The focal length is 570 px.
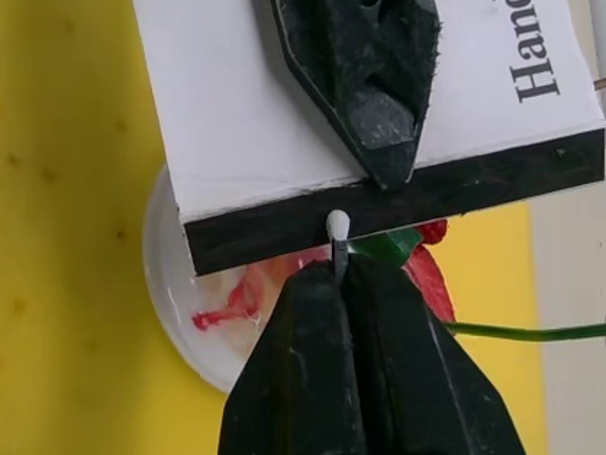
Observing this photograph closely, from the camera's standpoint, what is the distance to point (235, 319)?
0.21 m

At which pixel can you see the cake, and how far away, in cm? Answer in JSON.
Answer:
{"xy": [242, 291], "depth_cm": 20.4}

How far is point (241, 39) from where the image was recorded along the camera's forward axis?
0.347 feet

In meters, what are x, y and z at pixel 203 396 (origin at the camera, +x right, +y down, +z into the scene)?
(-0.039, 0.067, 0.225)

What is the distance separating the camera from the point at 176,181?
10.4 cm

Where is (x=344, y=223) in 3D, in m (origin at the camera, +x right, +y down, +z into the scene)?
(0.008, -0.001, 0.108)

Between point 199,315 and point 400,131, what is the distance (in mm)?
132

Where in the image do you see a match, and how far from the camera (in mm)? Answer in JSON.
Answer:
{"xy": [337, 238], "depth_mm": 107}

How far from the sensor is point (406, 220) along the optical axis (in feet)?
0.37

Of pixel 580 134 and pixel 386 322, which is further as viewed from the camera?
pixel 580 134

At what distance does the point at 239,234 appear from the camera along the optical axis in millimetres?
109

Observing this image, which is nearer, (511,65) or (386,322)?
(386,322)

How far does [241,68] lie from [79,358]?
133mm

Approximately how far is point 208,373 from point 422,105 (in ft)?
0.48

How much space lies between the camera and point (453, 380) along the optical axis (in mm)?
69

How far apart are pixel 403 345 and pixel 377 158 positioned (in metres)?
0.04

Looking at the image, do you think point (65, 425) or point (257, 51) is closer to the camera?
point (257, 51)

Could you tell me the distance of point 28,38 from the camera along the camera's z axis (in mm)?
199

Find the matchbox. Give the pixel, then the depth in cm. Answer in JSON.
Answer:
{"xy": [266, 118], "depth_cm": 10.6}

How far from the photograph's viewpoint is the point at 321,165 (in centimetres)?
10.6
